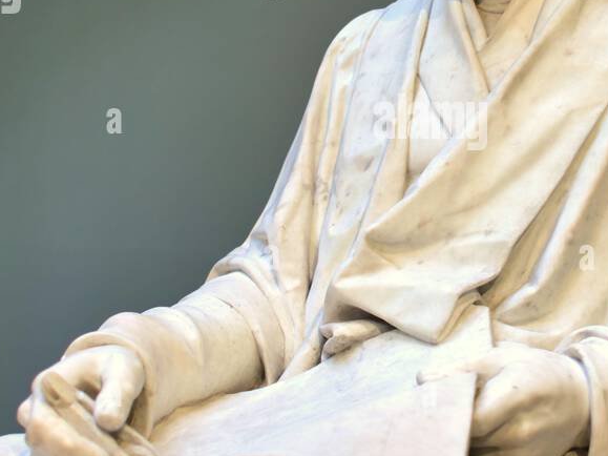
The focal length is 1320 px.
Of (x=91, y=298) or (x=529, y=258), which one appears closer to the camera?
(x=529, y=258)

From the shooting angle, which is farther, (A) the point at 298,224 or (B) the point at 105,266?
(B) the point at 105,266

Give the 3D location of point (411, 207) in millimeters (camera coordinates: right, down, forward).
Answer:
(194, -37, 2390)

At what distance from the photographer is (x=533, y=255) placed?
2391mm

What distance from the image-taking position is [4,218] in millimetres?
6421

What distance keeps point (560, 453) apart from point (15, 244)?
185 inches

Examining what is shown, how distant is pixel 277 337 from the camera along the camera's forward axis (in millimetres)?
2586

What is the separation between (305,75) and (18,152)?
1.48 m

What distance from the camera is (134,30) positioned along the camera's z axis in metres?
6.27

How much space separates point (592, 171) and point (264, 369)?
29.1 inches

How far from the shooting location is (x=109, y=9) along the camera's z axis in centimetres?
634

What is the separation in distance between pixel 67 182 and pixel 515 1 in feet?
13.1

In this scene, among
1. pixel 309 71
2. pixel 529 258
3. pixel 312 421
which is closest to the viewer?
pixel 312 421

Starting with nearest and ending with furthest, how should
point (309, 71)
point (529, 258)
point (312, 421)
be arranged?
point (312, 421) → point (529, 258) → point (309, 71)

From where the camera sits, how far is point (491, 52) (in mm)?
2589

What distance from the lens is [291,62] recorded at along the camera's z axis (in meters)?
5.94

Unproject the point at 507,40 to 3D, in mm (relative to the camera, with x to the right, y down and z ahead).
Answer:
(402, -370, 2583)

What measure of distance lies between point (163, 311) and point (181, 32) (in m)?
3.89

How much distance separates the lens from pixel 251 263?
272cm

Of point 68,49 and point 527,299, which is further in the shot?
point 68,49

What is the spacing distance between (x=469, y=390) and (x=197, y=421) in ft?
1.89

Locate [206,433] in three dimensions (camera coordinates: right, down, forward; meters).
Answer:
(-0.16, 0.34, 2.23)

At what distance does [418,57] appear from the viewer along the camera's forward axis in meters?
2.66
